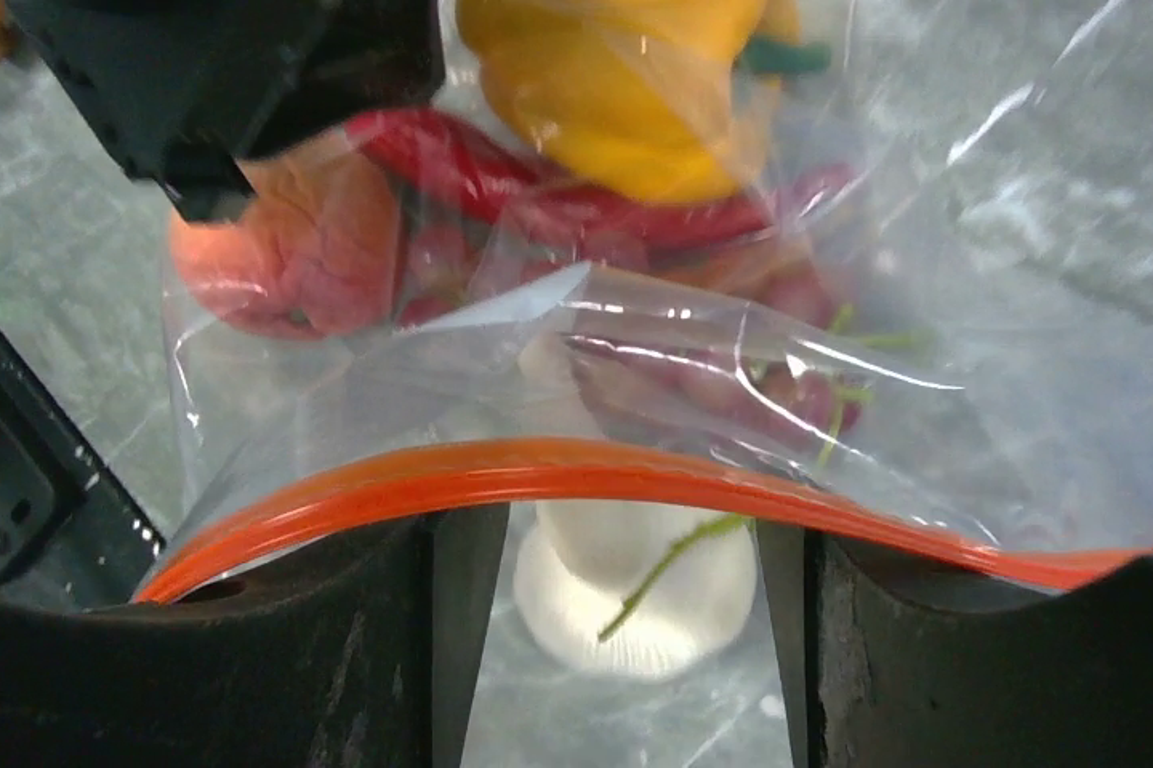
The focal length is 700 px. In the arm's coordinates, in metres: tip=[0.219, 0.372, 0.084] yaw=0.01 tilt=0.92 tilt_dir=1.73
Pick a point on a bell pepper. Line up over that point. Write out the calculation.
Bell pepper: pixel (604, 71)
Going straight down, the gripper lands at: (686, 447)
Error right in the image: about -0.008 m
Error up in the image: about 0.091 m
Image right, in the arm's axes = (cos(yaw), sin(yaw)) = (cos(0.01), sin(0.01)) = (1.000, 0.010)
Image up, in the arm's axes = (-sin(yaw), cos(yaw)) = (-0.010, 1.000)
Move = error right * image right + error up * image up = -0.008 * (1.000, 0.010) + 0.091 * (-0.010, 1.000) = (-0.009, 0.091) m
Target = tip + move = (0.219, 0.372) + (-0.009, 0.091) = (0.210, 0.463) m
Length of the move = sqrt((-0.009)^2 + 0.091^2) = 0.091 m
Lined up before moving (within 0.02 m)? 0.091 >= 0.02, so no
